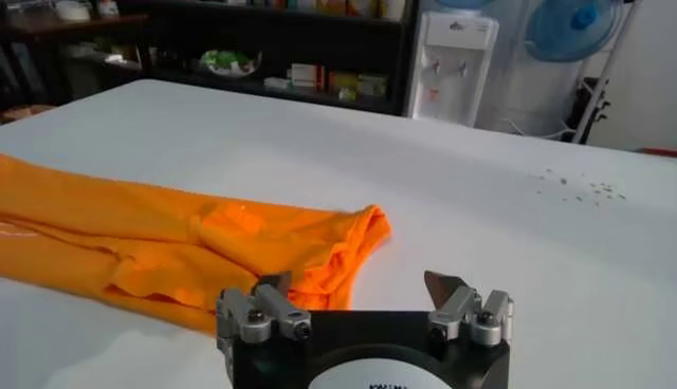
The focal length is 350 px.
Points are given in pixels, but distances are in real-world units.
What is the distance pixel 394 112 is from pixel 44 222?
152.1 centimetres

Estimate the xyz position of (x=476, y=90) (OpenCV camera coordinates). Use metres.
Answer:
(0.561, -0.450, 1.460)

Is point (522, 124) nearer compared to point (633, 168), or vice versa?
point (633, 168)

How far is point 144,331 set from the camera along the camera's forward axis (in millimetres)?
270

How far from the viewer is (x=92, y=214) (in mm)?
364

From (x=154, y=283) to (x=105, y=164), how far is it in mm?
281

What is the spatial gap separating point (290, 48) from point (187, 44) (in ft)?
2.232

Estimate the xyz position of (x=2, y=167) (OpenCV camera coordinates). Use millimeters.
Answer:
(-407, -36, 417)

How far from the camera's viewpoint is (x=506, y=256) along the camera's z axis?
363 millimetres

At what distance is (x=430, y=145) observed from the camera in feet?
1.873

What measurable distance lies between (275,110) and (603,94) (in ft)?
5.462

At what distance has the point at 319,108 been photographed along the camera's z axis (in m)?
0.691

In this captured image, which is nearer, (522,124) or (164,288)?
(164,288)

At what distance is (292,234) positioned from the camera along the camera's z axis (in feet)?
1.160

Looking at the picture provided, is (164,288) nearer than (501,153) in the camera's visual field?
Yes

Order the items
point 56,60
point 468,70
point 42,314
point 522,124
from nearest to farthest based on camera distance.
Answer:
point 42,314, point 468,70, point 522,124, point 56,60

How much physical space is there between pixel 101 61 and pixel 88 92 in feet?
1.540

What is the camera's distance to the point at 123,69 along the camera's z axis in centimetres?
201.7

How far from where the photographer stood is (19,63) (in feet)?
7.476

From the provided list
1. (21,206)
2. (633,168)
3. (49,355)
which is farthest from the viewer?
(633,168)

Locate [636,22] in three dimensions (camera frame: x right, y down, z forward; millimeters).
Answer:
(1237, -737, 1466)

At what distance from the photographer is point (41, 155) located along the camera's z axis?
19.47 inches

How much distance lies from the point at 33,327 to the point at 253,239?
0.179 metres
